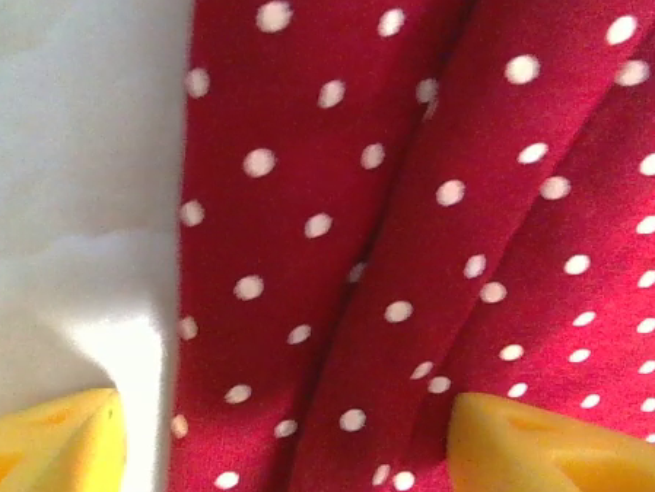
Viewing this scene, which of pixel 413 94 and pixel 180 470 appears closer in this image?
pixel 413 94

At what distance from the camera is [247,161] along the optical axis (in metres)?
0.075

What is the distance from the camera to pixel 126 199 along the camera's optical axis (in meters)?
0.080

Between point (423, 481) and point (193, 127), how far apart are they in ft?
0.246

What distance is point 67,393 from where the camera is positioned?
8.8 centimetres

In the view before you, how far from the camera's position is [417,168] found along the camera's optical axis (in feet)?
0.258

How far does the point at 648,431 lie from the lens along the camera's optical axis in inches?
4.74

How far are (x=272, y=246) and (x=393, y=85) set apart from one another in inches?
1.07

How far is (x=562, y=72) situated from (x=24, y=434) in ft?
0.270

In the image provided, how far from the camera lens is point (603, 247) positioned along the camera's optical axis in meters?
0.091

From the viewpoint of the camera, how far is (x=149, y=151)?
0.079m

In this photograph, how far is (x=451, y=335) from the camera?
0.285ft

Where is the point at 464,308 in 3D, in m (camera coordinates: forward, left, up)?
(0.085, -0.020, -0.009)

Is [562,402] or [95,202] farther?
[562,402]

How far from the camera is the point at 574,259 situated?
0.091m

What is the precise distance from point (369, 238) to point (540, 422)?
1.36 inches

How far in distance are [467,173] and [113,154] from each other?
4.8 cm

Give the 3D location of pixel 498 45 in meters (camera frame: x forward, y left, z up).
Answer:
(0.071, -0.021, 0.025)

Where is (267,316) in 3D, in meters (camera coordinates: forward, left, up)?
(0.086, 0.009, -0.010)

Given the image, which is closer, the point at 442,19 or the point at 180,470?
the point at 442,19

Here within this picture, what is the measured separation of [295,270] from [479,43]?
39 mm
